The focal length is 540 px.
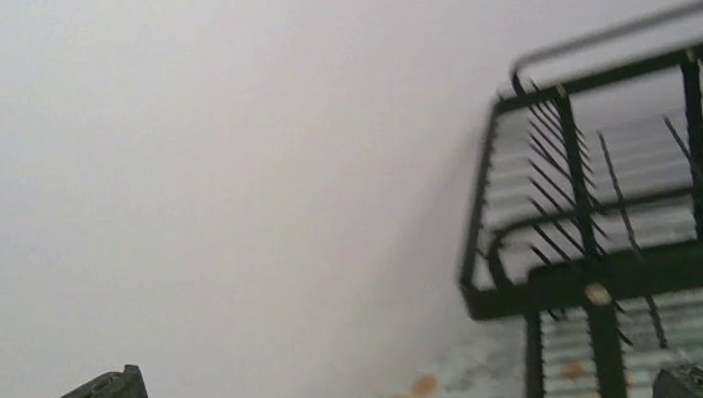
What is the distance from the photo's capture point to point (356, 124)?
464 mm

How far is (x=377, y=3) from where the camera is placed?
44.3 cm

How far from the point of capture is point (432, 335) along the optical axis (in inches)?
21.68

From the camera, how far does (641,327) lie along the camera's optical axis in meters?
0.485

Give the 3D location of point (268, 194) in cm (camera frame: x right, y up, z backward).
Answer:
(-6.9, 0.4, -45.4)

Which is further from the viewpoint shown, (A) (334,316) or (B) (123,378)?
(A) (334,316)

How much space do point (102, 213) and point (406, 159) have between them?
0.252m

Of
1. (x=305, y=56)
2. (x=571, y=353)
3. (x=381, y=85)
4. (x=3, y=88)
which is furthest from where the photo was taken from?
(x=571, y=353)

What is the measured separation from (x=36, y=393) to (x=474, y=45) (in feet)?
1.522

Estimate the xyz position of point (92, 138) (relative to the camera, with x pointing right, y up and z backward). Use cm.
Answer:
(-18.5, 4.3, -39.9)

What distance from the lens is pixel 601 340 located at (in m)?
0.213

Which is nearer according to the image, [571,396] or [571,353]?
[571,396]

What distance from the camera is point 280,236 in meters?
0.467

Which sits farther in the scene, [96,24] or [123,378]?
[96,24]

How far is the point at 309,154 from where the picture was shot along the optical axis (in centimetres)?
45.7

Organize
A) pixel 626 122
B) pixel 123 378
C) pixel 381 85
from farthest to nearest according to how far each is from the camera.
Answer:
1. pixel 626 122
2. pixel 381 85
3. pixel 123 378

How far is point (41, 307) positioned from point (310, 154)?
0.235m

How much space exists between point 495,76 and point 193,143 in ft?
0.908

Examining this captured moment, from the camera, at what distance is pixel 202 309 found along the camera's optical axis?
461 mm

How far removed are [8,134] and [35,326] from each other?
0.477 ft

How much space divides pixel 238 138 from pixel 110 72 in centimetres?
10.0

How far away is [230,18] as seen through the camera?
1.343ft

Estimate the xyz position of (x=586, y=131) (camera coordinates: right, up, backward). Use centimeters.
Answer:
(24.3, 7.0, -54.0)
